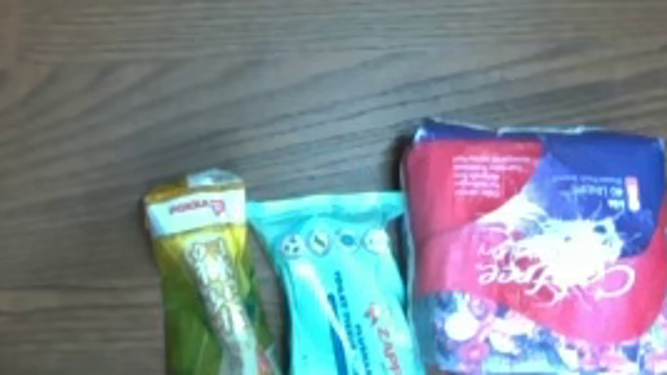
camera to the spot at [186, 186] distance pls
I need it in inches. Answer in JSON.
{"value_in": 16.1}

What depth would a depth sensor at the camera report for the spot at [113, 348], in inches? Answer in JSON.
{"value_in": 17.4}

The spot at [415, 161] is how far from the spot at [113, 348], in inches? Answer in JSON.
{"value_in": 7.5}

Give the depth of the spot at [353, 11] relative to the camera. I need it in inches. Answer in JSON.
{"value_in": 18.5}

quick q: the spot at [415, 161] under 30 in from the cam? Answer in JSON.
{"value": true}

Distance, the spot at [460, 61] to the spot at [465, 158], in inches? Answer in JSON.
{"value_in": 3.3}

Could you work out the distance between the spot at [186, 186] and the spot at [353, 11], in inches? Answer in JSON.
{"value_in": 5.8}

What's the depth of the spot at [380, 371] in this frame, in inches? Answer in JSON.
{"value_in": 16.8}

